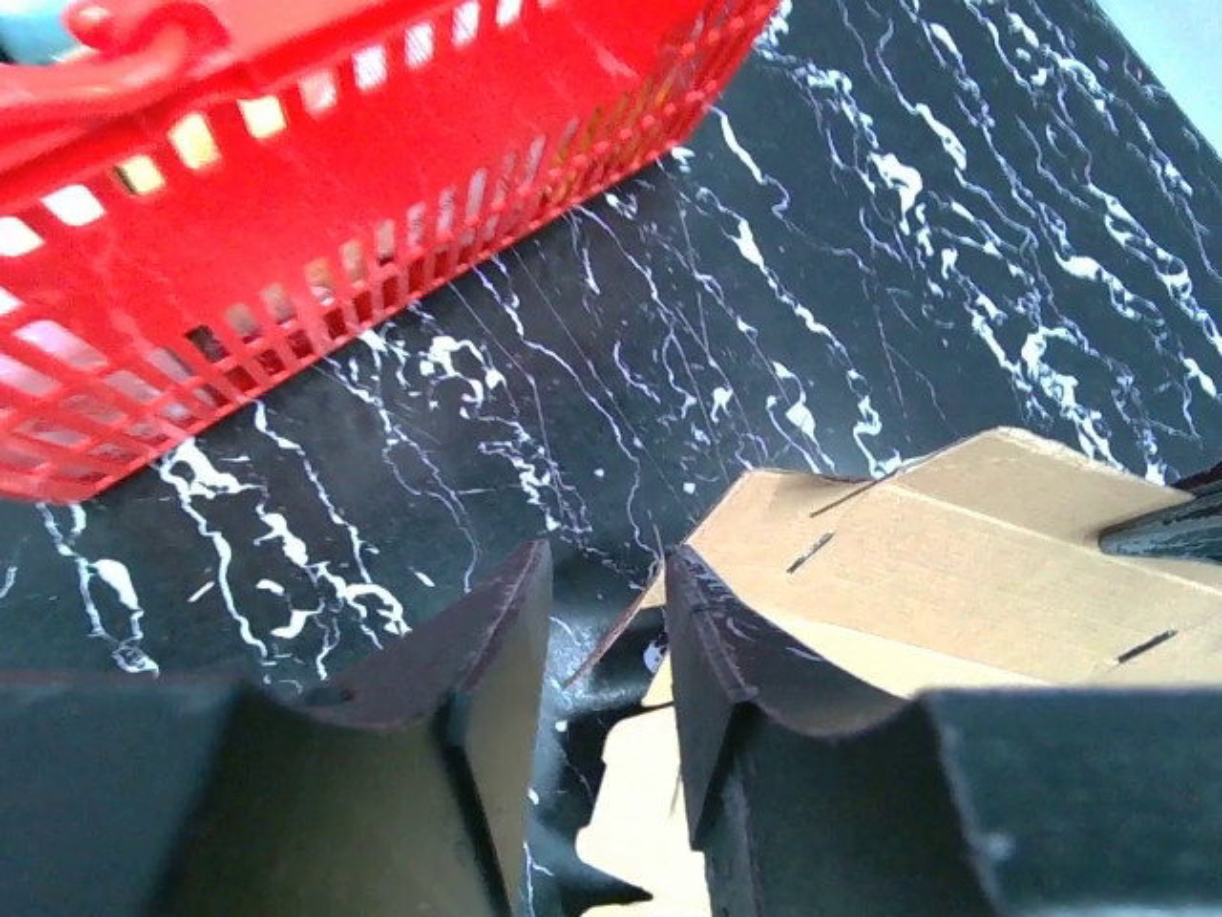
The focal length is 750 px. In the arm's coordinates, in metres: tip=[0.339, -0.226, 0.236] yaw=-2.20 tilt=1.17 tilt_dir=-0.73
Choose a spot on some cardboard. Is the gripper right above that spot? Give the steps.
Cardboard: pixel (957, 572)
Where the gripper would land: (504, 636)
Offset right in the image: about 0.164 m
Offset up in the image: about 0.020 m
Image right, in the arm's axes = (cos(yaw), sin(yaw)) = (cos(-2.20), sin(-2.20)) = (-0.589, -0.808)
Image up, in the arm's axes = (-sin(yaw), cos(yaw)) = (0.808, -0.589)
Move = offset right * image right + offset up * image up = 0.164 * (-0.589, -0.808) + 0.020 * (0.808, -0.589) = (-0.080, -0.144) m
Target = tip + move = (0.339, -0.226) + (-0.080, -0.144) = (0.259, -0.370) m
Distance to move = sqrt((-0.080)^2 + (-0.144)^2) = 0.165 m
Lined up (within 0.02 m)? 0.165 >= 0.02, so no
